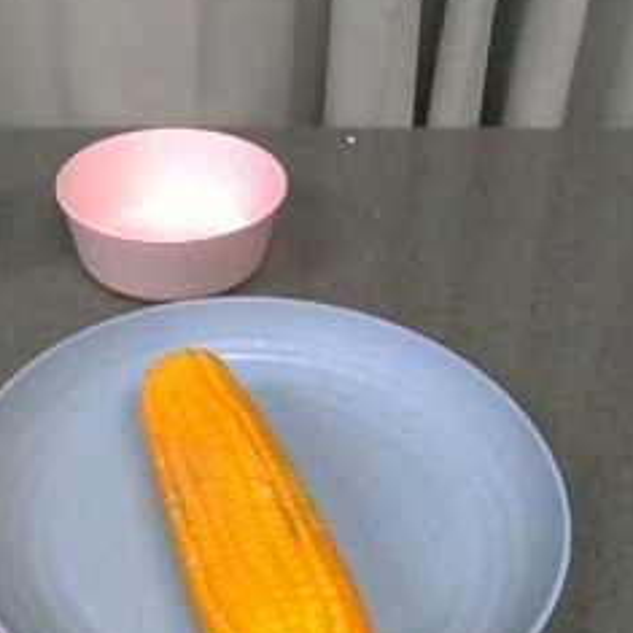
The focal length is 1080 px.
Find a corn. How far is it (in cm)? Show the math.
Location: (251, 521)
Edges: (178, 558), (315, 510)
Size in pixels = sqrt((315 - 178)^2 + (558 - 510)^2) = 145 px
Actual size: about 5.0 cm
Distance = focal length * actual size / size in pixels = 1080 * 5.0 / 145 = 37.2 cm
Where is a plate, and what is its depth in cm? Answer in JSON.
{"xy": [435, 499], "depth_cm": 42.2}
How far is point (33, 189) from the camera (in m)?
0.660
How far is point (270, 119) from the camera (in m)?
0.748
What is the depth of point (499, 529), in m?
0.400
